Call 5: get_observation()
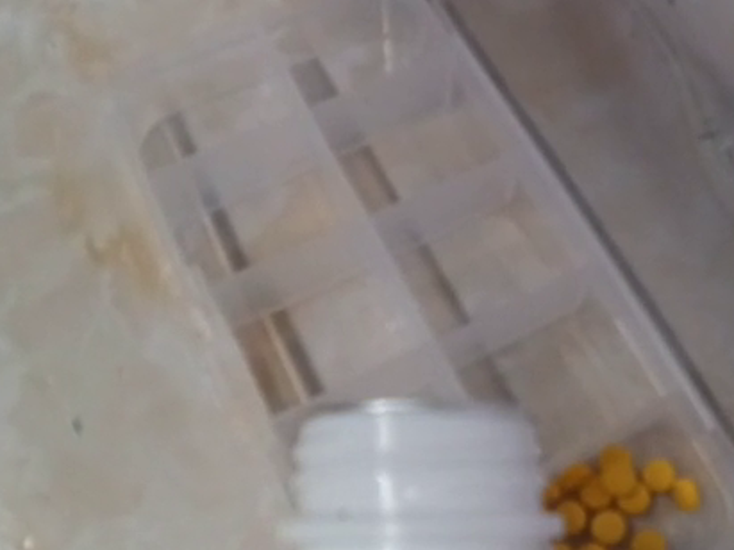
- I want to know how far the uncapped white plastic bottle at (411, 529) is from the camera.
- The distance between the lens and the uncapped white plastic bottle at (411, 529) is 8.1 centimetres.
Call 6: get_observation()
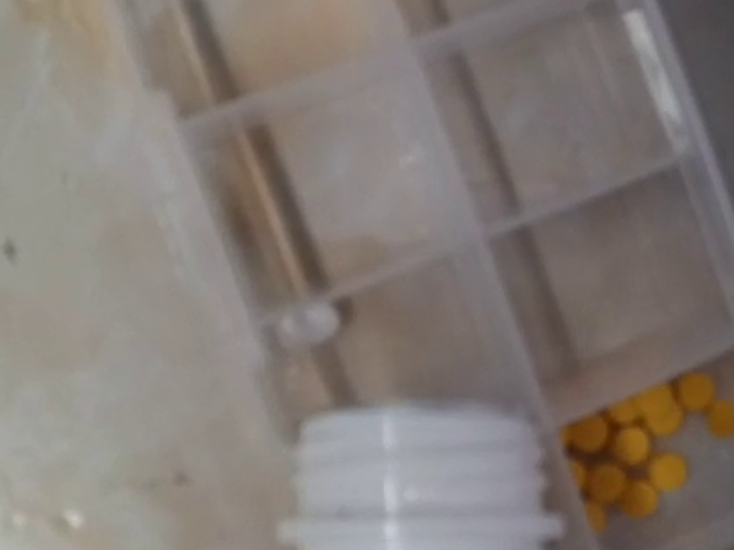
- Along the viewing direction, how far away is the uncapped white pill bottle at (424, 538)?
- The camera sees the uncapped white pill bottle at (424, 538) at a depth of 8.6 centimetres.
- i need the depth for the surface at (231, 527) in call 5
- The surface at (231, 527) in call 5 lies at roughly 15.3 centimetres from the camera.
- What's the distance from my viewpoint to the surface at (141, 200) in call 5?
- In camera coordinates, the surface at (141, 200) in call 5 has a depth of 17.8 centimetres.
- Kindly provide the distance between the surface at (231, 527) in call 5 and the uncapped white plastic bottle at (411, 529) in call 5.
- From the surface at (231, 527) in call 5 to the uncapped white plastic bottle at (411, 529) in call 5 it is 7.9 centimetres.
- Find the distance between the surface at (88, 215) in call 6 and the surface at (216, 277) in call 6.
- The direct distance between the surface at (88, 215) in call 6 and the surface at (216, 277) in call 6 works out to 2.0 centimetres.
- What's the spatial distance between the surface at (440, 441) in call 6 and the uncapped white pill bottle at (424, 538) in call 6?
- The 3D distance between the surface at (440, 441) in call 6 and the uncapped white pill bottle at (424, 538) in call 6 comes to 0.9 centimetres.
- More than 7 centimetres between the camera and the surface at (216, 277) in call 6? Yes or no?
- Yes
